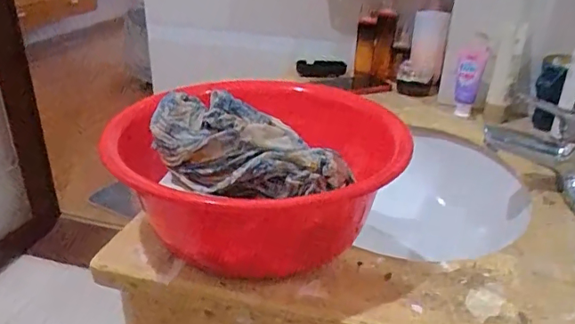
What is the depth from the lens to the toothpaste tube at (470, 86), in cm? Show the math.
Opposite edges: (477, 47), (456, 116)
True size across the view ≈ 12.2 cm
Size in pixels = √((477 - 456)² + (116 - 47)²) = 72 px
Focal length ≈ 500 px
Distance = focal length × true size / size in pixels = 500 × 12.2 / 72 = 84.7 cm
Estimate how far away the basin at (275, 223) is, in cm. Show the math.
Opposite edges: (99, 153), (413, 153)
True size across the view ≈ 35.5 cm
Size in pixels = 413 - 99 = 314 px
Distance = focal length × true size / size in pixels = 500 × 35.5 / 314 = 56.5 cm
